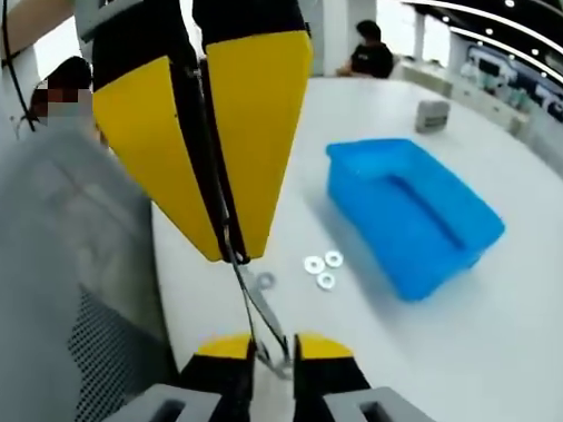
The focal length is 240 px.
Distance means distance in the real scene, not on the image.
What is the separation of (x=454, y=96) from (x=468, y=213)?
104.99 inches

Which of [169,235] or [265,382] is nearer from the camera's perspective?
[265,382]

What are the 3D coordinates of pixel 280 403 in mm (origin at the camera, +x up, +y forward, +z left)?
(-118, 110, -1)

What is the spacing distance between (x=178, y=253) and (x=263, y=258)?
79 mm

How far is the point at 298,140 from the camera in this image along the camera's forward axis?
14.25 inches

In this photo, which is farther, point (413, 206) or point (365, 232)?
point (413, 206)

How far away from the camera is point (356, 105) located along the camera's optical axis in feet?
1.752

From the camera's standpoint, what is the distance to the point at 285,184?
0.274 meters

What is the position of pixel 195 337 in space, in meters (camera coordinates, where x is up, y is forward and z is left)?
(-0.090, 0.142, 0.060)

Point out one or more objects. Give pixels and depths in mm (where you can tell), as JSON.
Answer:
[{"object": "desk", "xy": [537, 380]}, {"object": "mesh chair", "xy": [13, 288]}, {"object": "tweezers", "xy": [269, 324]}, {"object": "washers", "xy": [322, 268], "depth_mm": 187}, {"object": "lone washer", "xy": [264, 282], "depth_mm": 179}, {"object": "blue container", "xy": [437, 257]}]

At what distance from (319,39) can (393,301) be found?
463.8cm

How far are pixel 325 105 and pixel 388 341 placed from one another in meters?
0.517

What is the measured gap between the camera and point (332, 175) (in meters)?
0.239

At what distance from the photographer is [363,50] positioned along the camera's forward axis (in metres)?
1.677

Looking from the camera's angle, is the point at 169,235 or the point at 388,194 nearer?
the point at 169,235

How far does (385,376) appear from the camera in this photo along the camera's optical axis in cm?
11.8

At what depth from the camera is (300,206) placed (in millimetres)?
245

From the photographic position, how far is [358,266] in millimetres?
188
